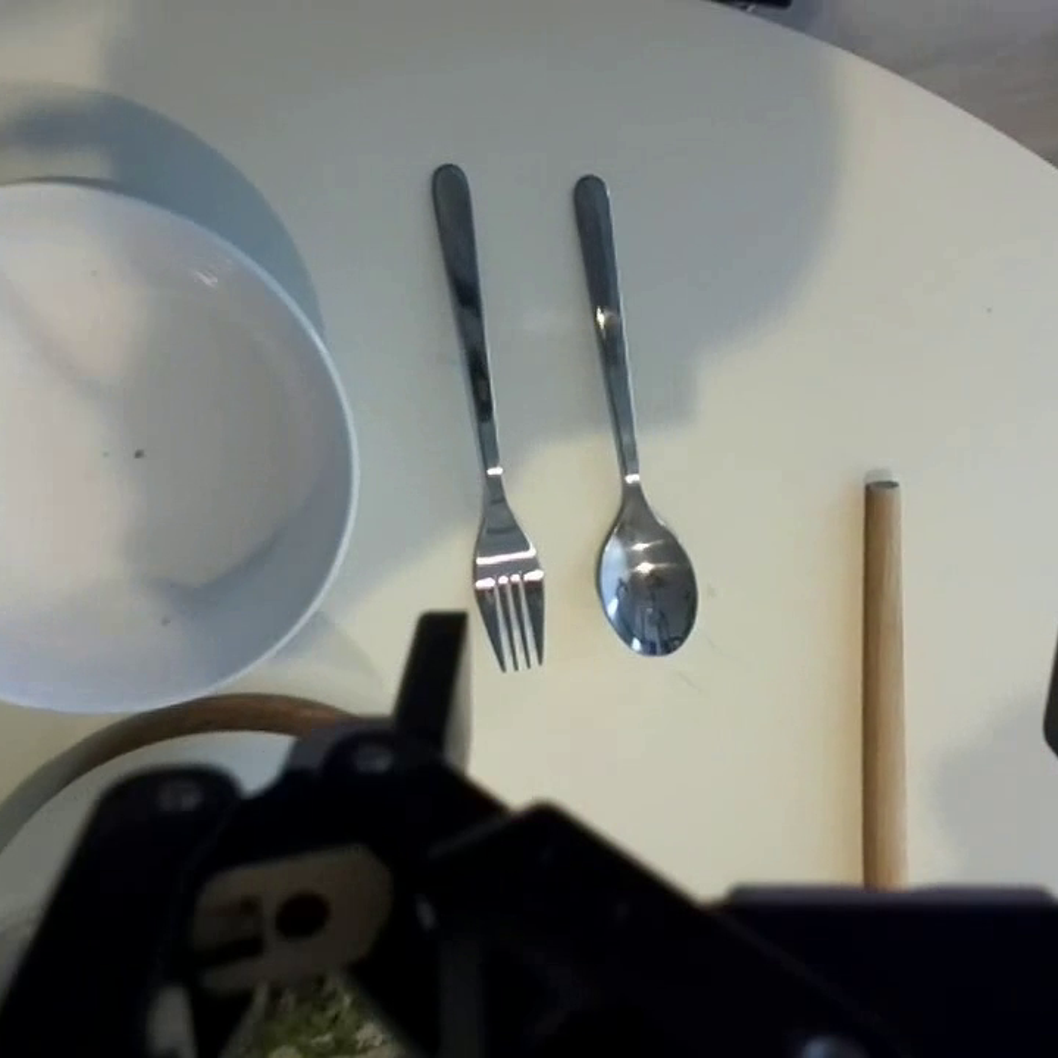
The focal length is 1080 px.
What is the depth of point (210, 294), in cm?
37.7
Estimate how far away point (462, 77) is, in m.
0.38
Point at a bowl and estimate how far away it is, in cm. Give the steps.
Position in the image: (66, 445)
Edges: (66, 184), (66, 710)
Apparent size = 710 - 184 = 526 px
Real size ≈ 17.7 cm
Depth = focal length * real size / apparent size = 1080 * 17.7 / 526 = 36.3 cm
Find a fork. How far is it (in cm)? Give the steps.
Position in the image: (510, 578)
Edges: (467, 180), (517, 667)
Apparent size = sqrt((517 - 467)^2 + (667 - 180)^2) = 490 px
Real size ≈ 19.4 cm
Depth = focal length * real size / apparent size = 1080 * 19.4 / 490 = 42.8 cm
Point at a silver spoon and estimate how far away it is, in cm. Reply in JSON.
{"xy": [647, 575], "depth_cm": 44.6}
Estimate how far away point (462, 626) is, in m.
0.15
